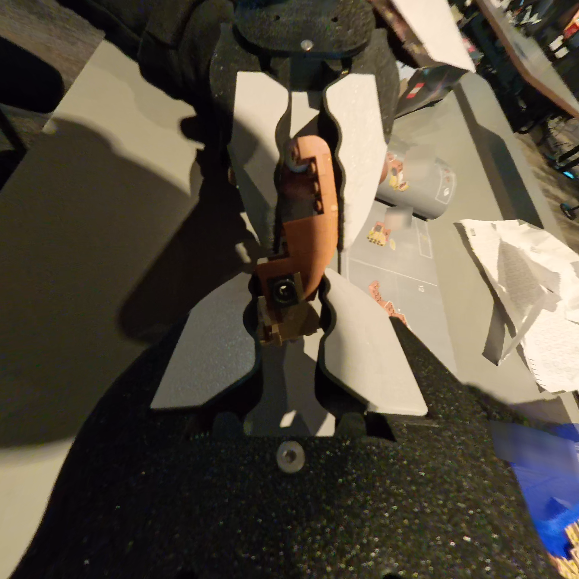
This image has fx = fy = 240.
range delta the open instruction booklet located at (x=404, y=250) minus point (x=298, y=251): 6.1 in
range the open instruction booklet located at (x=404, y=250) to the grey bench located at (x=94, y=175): 11.3 in
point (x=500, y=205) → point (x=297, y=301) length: 19.2 in
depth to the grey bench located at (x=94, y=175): 6.9 in
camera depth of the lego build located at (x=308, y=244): 4.4 in
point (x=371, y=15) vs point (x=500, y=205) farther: point (x=500, y=205)
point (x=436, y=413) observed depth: 2.4 in
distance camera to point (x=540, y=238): 14.2 in
